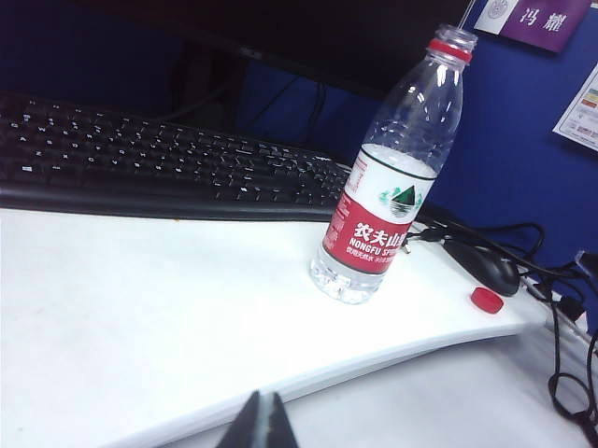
| nearer item, pixel x=394, y=19 vs pixel x=417, y=305 | pixel x=417, y=305 |
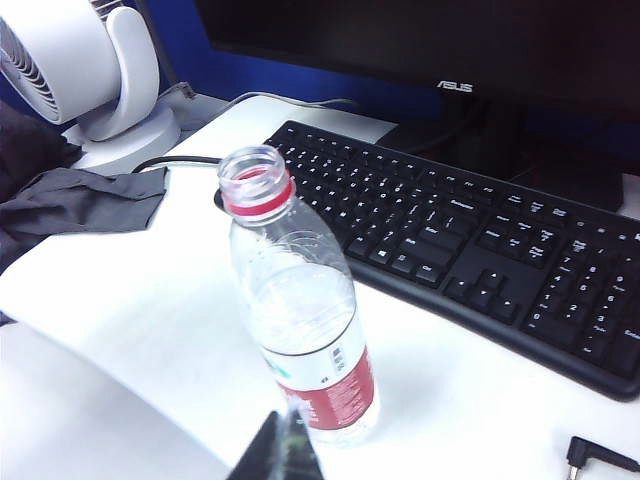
| nearer item, pixel x=511, y=17 vs pixel x=386, y=186 | pixel x=511, y=17 |
